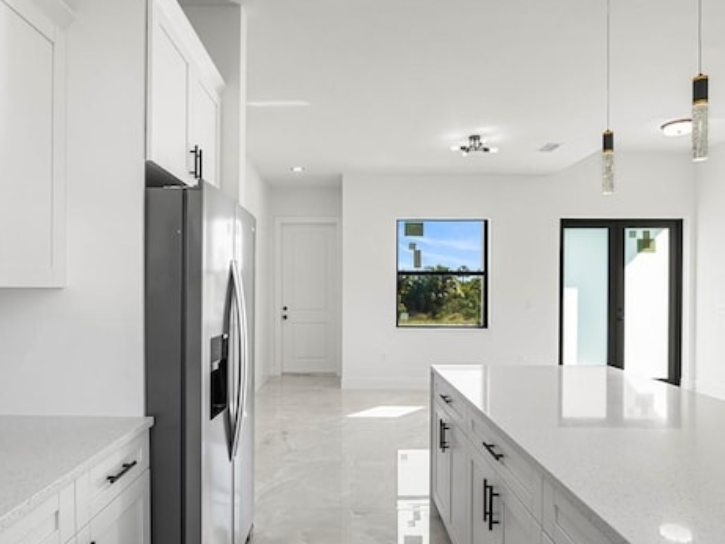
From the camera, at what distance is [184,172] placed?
2283mm

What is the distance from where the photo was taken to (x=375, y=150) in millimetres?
6063

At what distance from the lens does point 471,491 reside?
2285 mm

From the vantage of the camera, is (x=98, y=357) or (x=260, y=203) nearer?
(x=98, y=357)

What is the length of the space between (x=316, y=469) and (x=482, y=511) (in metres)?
2.09

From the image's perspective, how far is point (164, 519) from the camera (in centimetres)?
185

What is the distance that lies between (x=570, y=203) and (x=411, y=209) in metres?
1.96

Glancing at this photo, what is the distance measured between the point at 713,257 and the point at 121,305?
22.8 feet

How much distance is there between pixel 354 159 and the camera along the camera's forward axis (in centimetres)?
651

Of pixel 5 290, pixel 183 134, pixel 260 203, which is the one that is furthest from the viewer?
pixel 260 203

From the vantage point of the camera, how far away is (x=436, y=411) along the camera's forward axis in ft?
10.3

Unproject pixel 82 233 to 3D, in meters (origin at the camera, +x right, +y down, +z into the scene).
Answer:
(-0.94, -0.13, 1.91)

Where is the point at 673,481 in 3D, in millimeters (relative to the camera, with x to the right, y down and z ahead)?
(710, 481, 1358)

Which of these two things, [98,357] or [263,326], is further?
[263,326]

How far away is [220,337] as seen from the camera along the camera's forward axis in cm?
213

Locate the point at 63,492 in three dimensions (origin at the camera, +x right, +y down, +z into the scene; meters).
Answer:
(-0.70, 0.52, 1.32)

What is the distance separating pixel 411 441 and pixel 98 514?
11.7 ft

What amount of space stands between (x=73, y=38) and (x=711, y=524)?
86.8 inches

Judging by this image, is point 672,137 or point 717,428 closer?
point 717,428

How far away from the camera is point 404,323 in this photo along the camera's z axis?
7.41 meters

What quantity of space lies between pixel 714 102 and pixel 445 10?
2.82 metres

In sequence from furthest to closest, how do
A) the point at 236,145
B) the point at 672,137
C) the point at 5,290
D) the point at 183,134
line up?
the point at 672,137, the point at 236,145, the point at 183,134, the point at 5,290

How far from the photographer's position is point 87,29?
75.9 inches
